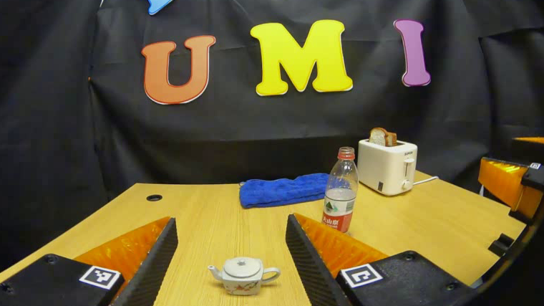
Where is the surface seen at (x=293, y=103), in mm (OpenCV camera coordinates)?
(75, -187, 756)

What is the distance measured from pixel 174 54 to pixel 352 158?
2.521 ft

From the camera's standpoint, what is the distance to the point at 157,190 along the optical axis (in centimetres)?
73.3

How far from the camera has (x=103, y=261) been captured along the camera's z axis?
7.7cm

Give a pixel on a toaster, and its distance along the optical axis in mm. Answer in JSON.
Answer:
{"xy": [388, 165], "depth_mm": 579}

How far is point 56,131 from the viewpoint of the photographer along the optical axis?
1.882 ft

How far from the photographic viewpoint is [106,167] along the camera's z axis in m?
0.793

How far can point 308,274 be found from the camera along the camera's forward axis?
105 millimetres

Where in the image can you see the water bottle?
(341,198)

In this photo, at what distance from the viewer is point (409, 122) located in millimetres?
751

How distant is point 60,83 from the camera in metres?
0.563

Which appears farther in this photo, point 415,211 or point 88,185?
point 88,185

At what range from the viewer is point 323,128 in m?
0.765

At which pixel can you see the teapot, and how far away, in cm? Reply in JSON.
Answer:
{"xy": [242, 277], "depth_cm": 26.1}

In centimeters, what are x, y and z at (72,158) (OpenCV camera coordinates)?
(-76.9, 5.5, 64.8)

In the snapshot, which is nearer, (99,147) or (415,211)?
(415,211)

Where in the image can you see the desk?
[423,222]

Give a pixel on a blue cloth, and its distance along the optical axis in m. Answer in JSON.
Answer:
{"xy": [283, 190], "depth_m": 0.674}

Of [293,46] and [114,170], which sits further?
[114,170]

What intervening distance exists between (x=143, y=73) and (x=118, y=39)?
0.250 m

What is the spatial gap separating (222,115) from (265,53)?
0.294m

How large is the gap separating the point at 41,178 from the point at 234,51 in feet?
3.018
